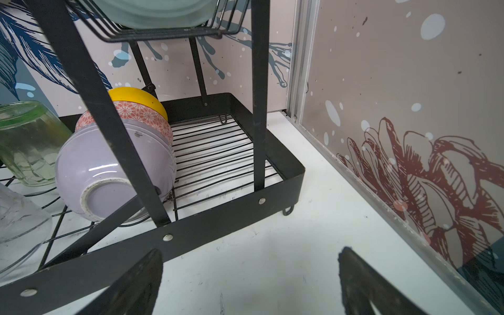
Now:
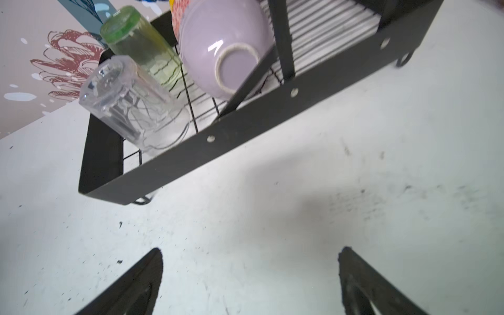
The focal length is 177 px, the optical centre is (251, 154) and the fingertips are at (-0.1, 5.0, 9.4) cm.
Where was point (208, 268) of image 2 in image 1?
out of view
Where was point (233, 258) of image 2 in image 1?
out of view
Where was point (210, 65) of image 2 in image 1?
[78, 190]
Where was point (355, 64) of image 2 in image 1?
[238, 214]
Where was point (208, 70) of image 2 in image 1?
[75, 194]
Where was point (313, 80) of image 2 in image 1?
[191, 227]
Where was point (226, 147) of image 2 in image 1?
[61, 301]
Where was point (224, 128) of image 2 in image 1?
[57, 278]
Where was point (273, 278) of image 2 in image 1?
out of view
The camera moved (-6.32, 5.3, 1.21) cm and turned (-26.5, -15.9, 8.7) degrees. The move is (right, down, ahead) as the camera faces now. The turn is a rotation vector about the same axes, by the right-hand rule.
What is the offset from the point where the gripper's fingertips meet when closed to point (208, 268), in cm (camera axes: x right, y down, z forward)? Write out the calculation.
Same point in image 1: out of view, so can't triangulate
Estimated depth ≈ 18.3 cm
Right of the camera ≈ -4.4 cm
Down from the camera ≈ 11.0 cm
From the fingertips = (right, down, depth) - fingertips = (-4.4, 11.0, 18.3) - (-0.1, 5.0, 9.4) = (-4.3, 6.0, 8.9) cm
Between the fingers? no
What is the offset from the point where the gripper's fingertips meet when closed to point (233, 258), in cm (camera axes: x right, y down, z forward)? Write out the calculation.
Same point in image 1: out of view, so can't triangulate
Estimated depth ≈ 18.0 cm
Right of the camera ≈ -1.8 cm
Down from the camera ≈ 9.9 cm
From the fingertips = (right, down, depth) - fingertips = (-1.8, 9.9, 18.0) - (-0.1, 5.0, 9.4) = (-1.7, 4.9, 8.6) cm
Between the fingers? no
